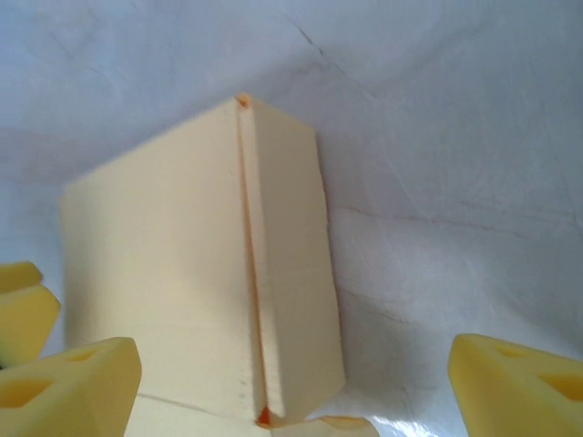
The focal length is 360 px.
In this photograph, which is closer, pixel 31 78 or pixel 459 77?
pixel 459 77

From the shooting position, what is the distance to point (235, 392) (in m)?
0.110

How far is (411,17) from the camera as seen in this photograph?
125 millimetres

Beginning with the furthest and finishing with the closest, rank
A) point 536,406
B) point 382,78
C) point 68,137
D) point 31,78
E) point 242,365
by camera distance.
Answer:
point 31,78 → point 68,137 → point 382,78 → point 242,365 → point 536,406

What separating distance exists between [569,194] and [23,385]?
14.0 cm

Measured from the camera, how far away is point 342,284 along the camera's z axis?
0.140 metres

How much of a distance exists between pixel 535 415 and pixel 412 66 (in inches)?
4.24

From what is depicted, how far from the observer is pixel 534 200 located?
10.3 cm

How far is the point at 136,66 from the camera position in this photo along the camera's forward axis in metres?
0.230

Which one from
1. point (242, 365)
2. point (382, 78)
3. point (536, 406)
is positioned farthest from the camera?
point (382, 78)

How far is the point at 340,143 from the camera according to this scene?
14.1cm

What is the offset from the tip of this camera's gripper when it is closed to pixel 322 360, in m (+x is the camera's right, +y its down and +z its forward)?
(0.011, 0.014, 0.032)

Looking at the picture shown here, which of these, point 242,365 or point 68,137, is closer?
point 242,365

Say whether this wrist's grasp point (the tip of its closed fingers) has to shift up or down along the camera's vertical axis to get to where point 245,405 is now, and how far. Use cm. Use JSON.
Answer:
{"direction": "down", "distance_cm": 2.1}

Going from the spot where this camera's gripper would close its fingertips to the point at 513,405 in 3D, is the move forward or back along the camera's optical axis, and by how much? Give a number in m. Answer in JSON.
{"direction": "back", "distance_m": 0.025}

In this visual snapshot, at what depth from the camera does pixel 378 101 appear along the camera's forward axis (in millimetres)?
132

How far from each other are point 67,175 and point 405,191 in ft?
0.914

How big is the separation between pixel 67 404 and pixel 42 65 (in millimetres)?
364

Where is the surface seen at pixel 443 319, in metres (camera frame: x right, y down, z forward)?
(0.052, 0.033, 0.118)

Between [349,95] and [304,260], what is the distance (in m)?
0.067

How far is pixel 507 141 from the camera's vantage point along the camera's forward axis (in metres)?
0.107

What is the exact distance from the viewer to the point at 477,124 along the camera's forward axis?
0.112 meters

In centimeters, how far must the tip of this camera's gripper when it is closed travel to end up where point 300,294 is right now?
2.9

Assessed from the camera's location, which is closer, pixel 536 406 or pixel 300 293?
pixel 536 406

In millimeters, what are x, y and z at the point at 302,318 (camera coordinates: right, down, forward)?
(5, 33, 119)

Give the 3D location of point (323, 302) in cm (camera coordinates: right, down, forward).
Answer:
(1.3, 3.1, 13.2)

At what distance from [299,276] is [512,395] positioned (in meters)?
0.067
